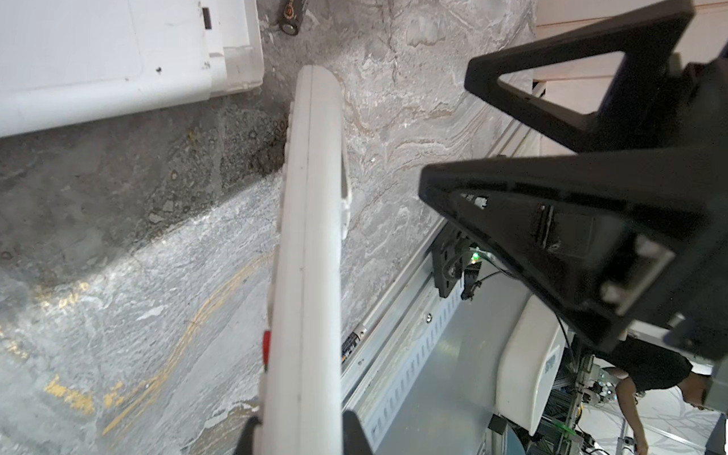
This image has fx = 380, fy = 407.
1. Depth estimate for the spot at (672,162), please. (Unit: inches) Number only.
4.7
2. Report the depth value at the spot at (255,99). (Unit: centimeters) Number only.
17.7
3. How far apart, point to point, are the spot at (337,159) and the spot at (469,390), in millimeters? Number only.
561
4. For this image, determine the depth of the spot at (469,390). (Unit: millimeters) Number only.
611
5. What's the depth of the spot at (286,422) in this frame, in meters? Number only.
0.072
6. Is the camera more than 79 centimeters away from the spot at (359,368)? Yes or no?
No
